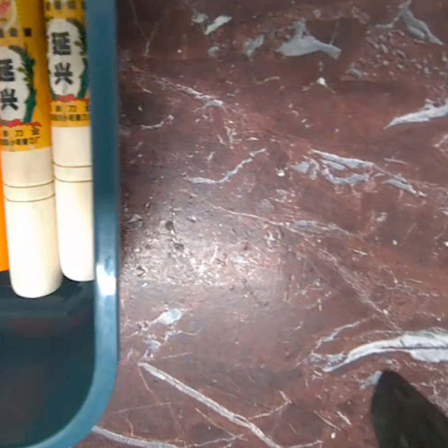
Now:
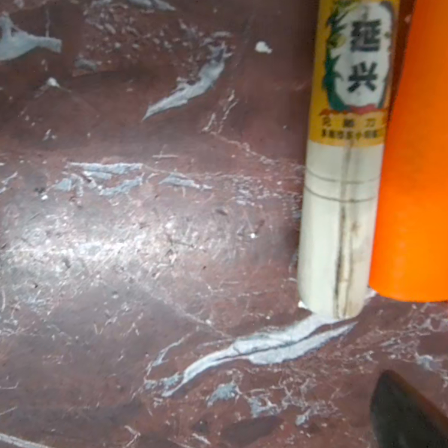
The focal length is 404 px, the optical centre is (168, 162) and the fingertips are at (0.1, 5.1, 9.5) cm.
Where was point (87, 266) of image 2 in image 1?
[297, 240]
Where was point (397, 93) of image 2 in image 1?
out of view
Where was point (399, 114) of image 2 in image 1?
out of view
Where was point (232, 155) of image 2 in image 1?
out of view
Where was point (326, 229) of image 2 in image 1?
out of view
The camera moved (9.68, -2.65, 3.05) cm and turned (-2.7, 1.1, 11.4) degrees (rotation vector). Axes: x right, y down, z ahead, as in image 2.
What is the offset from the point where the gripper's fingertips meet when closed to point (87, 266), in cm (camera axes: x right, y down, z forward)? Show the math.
Match in image 1: (297, 240)
Lens distortion: small
Corrected for the turn = (297, 240) rotated by (2.7, -1.1, -11.4) degrees = (299, 194)
Disparity in x = 299 - 87 = 212 px
Pixels from centre = 299 - 168 = 131 px
Depth = (focal length * move right - pixels from centre * move ahead) / disparity = (404 * 9.68 - 131 * 3.05) / 212 = (3910.72 - 399.55) / 212 = 3511.17 / 212 = 16.6 cm
Right of the camera ~ -3.3 cm
Down from the camera ~ 4.0 cm
Offset = (right, down, depth) - fingertips = (-3.3, 4.0, 16.6) - (0.1, 5.1, 9.5) = (-3.4, -1.1, 7.1) cm
Is that point where the fingertips would close? no
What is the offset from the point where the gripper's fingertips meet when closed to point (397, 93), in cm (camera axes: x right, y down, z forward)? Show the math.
Match in image 1: out of view, so can't triangulate
Depth ~ 13.5 cm
Right of the camera = (x - centre x) * depth / focal length = (397 - 168) * 13.5 / 404 = 7.7 cm
Down from the camera = (y - centre y) * depth / focal length = (93 - 162) * 13.5 / 404 = -2.3 cm
Offset = (right, down, depth) - fingertips = (7.7, -2.3, 13.5) - (0.1, 5.1, 9.5) = (7.6, -7.4, 4.0) cm
Is that point where the fingertips would close? no
